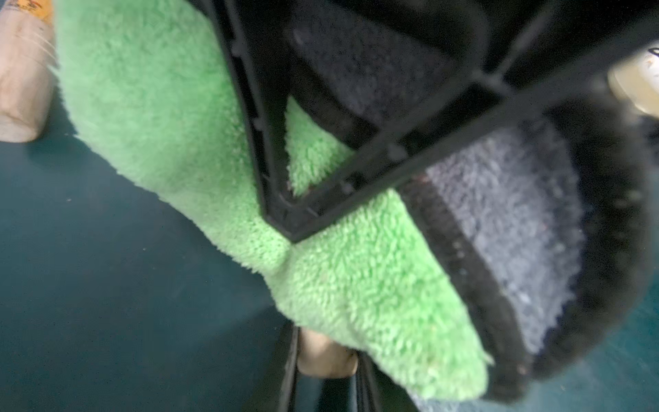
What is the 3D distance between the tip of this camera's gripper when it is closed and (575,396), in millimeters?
112

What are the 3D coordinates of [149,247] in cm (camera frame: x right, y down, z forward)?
(-7.8, 1.9, 10.2)

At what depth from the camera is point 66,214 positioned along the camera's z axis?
0.337 feet

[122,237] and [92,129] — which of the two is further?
[122,237]

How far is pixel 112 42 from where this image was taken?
5.2 cm

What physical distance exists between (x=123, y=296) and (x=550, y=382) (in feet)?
0.604

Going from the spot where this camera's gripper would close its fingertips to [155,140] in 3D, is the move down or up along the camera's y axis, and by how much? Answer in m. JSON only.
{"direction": "up", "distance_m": 0.064}

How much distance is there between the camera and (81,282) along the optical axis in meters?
0.094

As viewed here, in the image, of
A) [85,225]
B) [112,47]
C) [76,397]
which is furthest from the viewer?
[85,225]

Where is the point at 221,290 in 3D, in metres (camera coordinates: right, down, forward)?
(-0.045, 0.036, 0.099)

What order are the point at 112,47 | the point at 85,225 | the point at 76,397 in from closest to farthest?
the point at 112,47 → the point at 76,397 → the point at 85,225

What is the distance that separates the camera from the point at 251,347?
0.303 ft

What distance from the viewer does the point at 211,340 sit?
0.092 metres

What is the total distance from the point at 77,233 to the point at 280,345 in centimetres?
10.3

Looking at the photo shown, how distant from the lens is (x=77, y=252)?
0.097m

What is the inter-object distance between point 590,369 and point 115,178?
0.236 m

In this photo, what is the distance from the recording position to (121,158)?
6.3 cm

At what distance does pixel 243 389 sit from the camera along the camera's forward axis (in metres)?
0.087

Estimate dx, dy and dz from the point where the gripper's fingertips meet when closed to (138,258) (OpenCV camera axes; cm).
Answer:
(-8.2, -2.7, 0.5)

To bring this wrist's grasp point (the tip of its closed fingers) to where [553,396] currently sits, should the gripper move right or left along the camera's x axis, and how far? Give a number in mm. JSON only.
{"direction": "right", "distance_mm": 97}

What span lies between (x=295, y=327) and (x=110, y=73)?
0.084 metres

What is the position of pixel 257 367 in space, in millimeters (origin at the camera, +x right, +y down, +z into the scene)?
(-27, 61, 90)

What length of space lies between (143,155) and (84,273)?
2.89 inches

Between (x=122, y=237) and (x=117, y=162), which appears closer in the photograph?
(x=117, y=162)

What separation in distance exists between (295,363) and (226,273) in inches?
1.96

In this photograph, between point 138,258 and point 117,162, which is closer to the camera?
point 117,162

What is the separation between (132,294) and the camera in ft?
0.310
